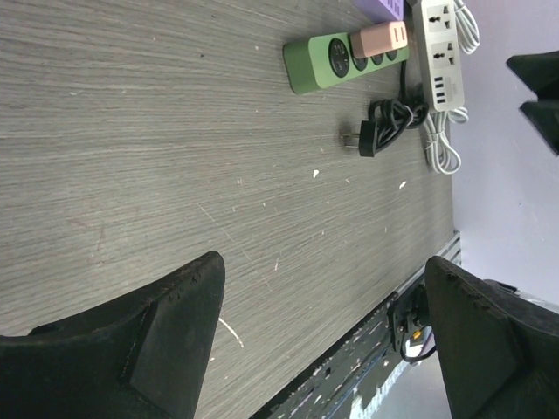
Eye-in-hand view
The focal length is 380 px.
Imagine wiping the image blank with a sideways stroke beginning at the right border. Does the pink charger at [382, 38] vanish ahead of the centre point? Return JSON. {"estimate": "yes"}
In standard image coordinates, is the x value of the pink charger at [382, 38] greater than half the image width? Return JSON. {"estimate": "yes"}
